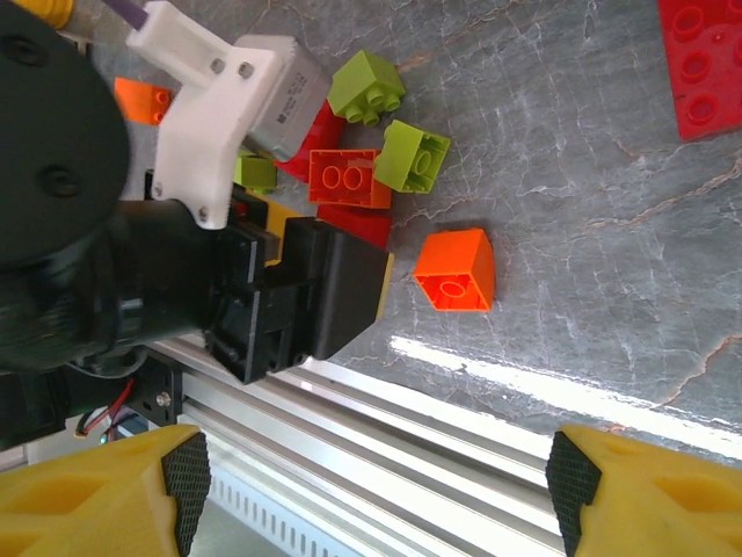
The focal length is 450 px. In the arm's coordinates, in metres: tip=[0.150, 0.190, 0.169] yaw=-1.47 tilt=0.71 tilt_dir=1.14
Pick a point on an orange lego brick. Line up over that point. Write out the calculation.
Orange lego brick: at (455, 272)
Going straight down, the gripper lands at: (570, 316)
Offset right in the image: about -0.045 m
Offset up in the image: about 0.023 m
Image right, in the arm's axes = (cos(yaw), sin(yaw)) = (cos(-1.47), sin(-1.47)) = (0.101, -0.995)
Image up, in the arm's axes = (-sin(yaw), cos(yaw)) = (0.995, 0.101)
Move = offset right * image right + offset up * image up = -0.045 * (0.101, -0.995) + 0.023 * (0.995, 0.101) = (0.018, 0.047) m
Target = tip + move = (0.150, 0.190) + (0.018, 0.047) = (0.168, 0.237) m
Distance to move = sqrt(0.018^2 + 0.047^2) = 0.050 m
Lined up before moving (within 0.02 m)? 0.050 >= 0.02, so no
